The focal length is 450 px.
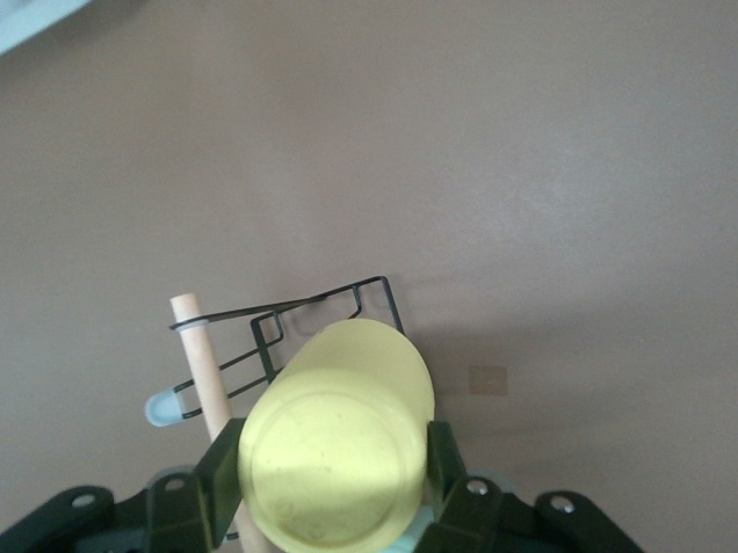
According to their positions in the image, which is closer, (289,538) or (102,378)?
(289,538)

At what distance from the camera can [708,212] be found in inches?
12.10

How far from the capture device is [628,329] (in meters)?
0.324

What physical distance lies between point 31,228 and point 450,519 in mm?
562

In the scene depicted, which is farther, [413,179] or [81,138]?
[81,138]

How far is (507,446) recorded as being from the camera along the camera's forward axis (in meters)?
0.351

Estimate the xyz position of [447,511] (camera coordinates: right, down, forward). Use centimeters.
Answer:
(1.8, 5.5, 10.3)

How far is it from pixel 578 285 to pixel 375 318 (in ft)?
0.526

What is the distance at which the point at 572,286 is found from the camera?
334 mm

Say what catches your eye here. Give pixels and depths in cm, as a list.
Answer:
- yellow cup (339,445): 12.8 cm
- rod (201,363): 22.9 cm

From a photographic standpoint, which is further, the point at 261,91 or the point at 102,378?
the point at 102,378

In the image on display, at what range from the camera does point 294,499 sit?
128 millimetres

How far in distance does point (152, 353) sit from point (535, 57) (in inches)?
17.10

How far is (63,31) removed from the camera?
0.470 m

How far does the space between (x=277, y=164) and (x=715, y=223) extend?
13.46 inches

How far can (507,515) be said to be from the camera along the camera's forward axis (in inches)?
4.25

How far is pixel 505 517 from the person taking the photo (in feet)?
0.353

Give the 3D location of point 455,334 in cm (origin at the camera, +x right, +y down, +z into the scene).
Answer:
(7.0, 4.7, 36.1)
